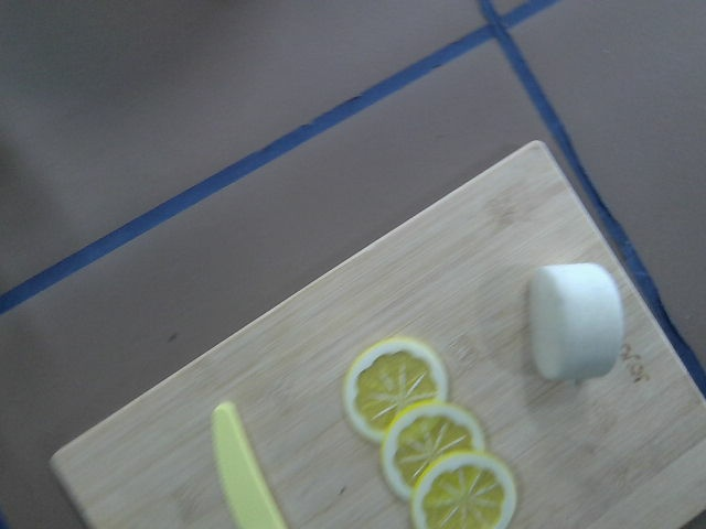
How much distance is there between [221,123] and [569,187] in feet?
0.700

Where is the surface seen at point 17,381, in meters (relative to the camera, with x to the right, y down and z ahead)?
(-0.195, 0.067, 0.297)

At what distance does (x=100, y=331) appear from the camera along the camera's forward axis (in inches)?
11.85

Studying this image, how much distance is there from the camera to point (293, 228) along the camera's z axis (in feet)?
1.020

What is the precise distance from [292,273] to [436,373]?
10.2cm

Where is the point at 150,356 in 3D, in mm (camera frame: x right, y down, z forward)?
(-119, 52, 302)

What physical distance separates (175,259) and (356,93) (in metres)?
0.150

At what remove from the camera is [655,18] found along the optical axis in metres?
0.332

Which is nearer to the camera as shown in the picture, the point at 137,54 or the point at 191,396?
the point at 191,396

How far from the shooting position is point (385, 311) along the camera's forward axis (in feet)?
0.974

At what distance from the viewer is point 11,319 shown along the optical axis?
0.299 m

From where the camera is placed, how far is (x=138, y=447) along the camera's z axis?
28.5 cm

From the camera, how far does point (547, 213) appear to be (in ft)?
0.998

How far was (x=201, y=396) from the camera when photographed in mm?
289

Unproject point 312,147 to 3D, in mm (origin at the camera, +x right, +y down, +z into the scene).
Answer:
(-25, -74, 315)

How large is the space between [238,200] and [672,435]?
295mm

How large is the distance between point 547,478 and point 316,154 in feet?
0.773

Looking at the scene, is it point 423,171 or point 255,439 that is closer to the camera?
point 255,439

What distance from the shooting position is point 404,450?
0.949 ft

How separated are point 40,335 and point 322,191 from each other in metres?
0.186
